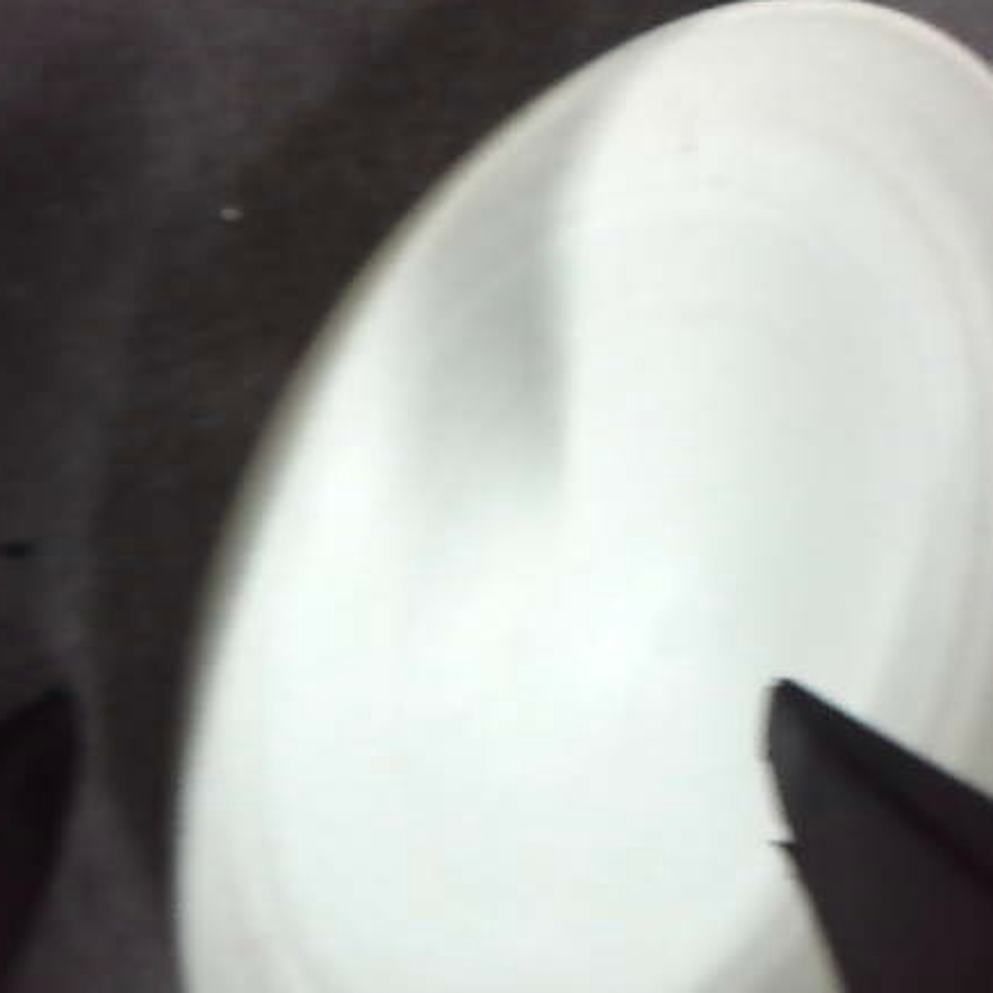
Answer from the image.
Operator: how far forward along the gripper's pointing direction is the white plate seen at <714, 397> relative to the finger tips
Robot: 65 mm
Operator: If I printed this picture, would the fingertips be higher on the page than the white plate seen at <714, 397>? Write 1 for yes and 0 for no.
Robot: 0
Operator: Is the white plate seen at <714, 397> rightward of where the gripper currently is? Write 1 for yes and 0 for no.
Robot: 1
